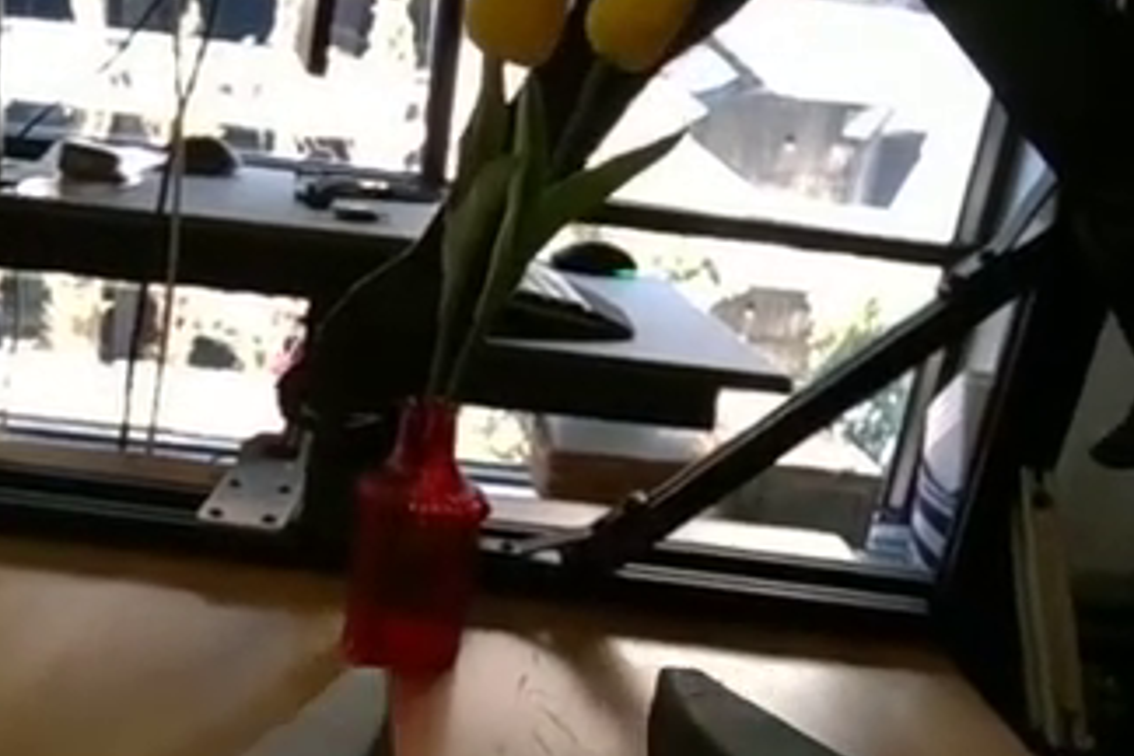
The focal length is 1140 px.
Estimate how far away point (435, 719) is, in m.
0.506
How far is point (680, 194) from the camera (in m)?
3.230
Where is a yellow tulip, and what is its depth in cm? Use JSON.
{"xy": [645, 1], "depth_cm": 44.0}
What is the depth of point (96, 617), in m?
0.555
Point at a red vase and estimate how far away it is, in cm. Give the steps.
Pixel: (421, 509)
Edge pixels: (404, 673), (434, 402)
Span in the image = sqrt((434 - 404)^2 + (673 - 402)^2) = 273 px
Actual span: about 13.2 cm
Distance from the camera = focal length * actual span / span in the image = 1140 * 13.2 / 273 = 55.1 cm
